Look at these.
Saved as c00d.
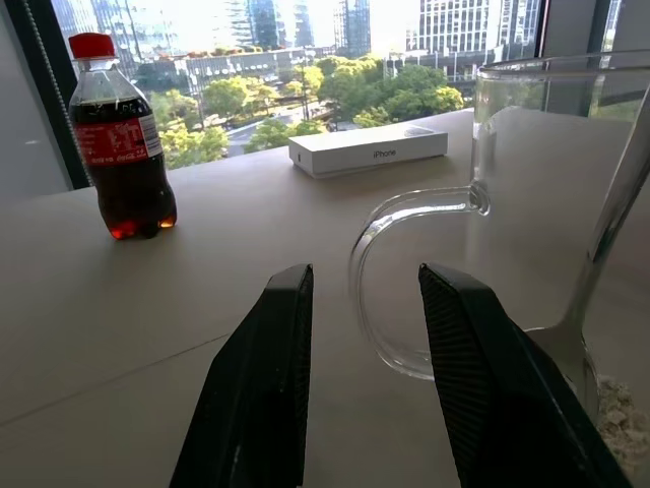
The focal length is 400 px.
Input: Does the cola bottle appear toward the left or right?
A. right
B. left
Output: B
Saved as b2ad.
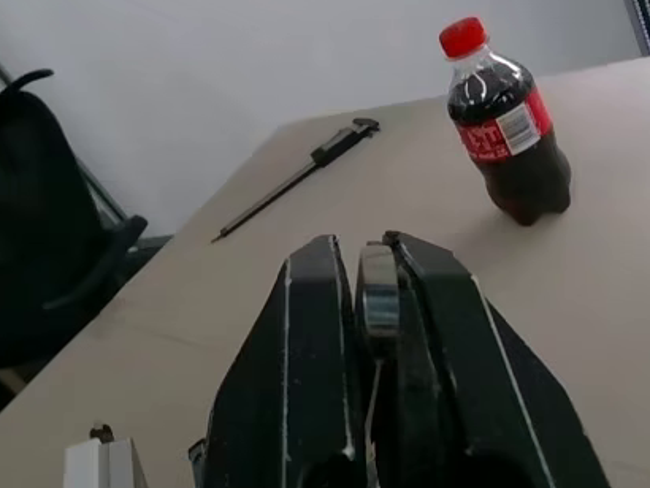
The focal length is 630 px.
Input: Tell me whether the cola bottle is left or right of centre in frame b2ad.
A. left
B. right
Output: B
